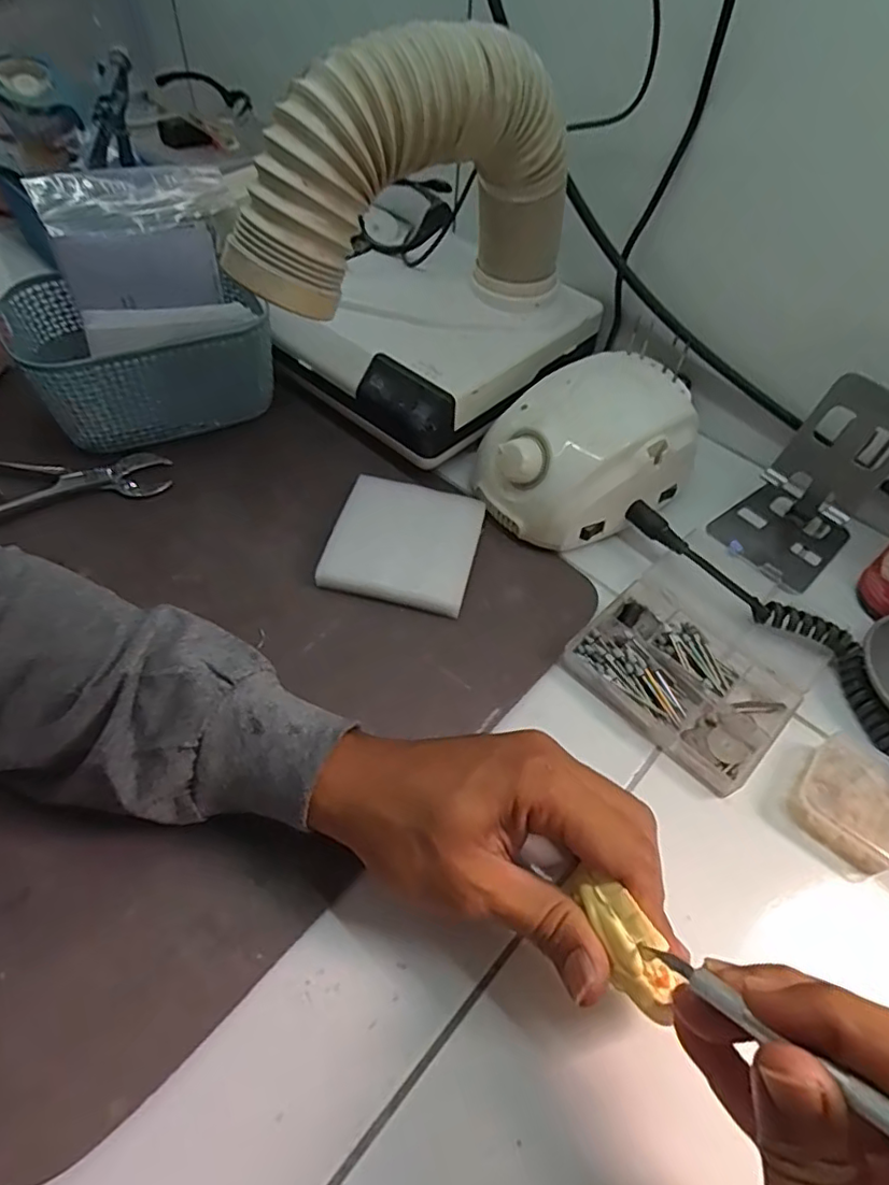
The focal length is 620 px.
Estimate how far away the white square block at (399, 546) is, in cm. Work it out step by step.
Edges: (332, 528), (473, 562)
Actual size ≈ 9.7 cm
Size in the image = √((473 − 332)² + (562 − 528)²) = 145 px
Depth = focal length × actual size ÷ size in the image = 620 × 9.7 ÷ 145 = 41.5 cm
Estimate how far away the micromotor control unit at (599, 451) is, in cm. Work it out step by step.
Edges: (486, 509), (689, 391)
Actual size ≈ 16.5 cm
Size in the image = √((689 − 486)² + (509 − 391)²) = 235 px
Depth = focal length × actual size ÷ size in the image = 620 × 16.5 ÷ 235 = 43.5 cm
